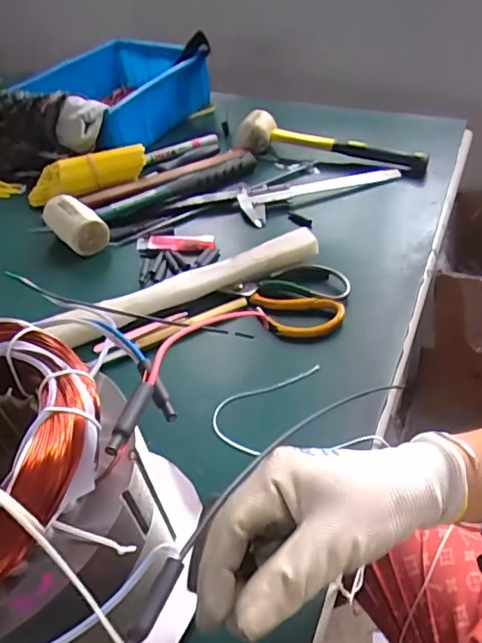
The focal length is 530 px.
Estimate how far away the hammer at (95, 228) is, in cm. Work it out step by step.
Opposite edges: (42, 219), (257, 163)
Actual span parallel to the image plane ~ 29.0 cm
Span in pixels = sqrt((257 - 42)**2 + (219 - 163)**2) = 222 px
Depth = focal length * actual span / span in pixels = 530 * 29.0 / 222 = 69.2 cm
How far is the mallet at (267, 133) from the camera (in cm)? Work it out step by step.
Opposite edges: (239, 125), (426, 169)
Actual span parallel to the image plane ~ 28.3 cm
Span in pixels = sqrt((426 - 239)**2 + (169 - 125)**2) = 192 px
Depth = focal length * actual span / span in pixels = 530 * 28.3 / 192 = 78.1 cm
